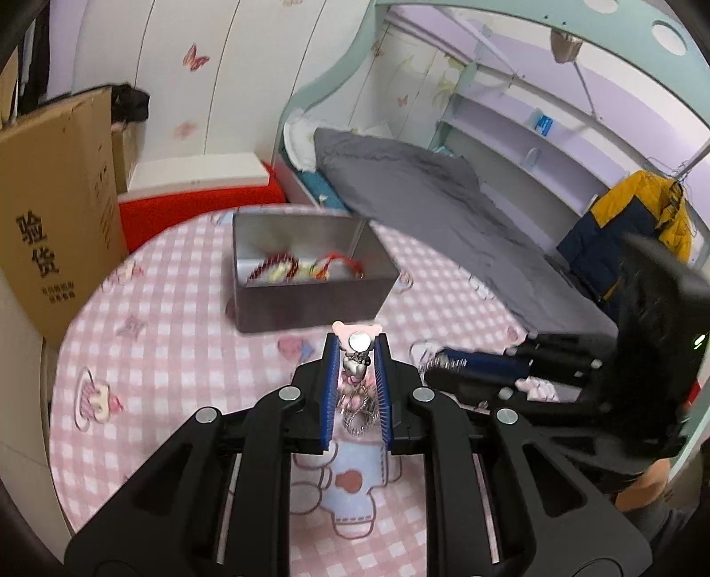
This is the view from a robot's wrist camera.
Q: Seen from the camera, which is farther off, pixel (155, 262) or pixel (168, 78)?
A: Pixel (168, 78).
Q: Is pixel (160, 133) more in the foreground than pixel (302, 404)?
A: No.
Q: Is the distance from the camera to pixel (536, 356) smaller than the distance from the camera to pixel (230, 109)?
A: Yes.
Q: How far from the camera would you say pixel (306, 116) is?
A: Around 1.233 metres.
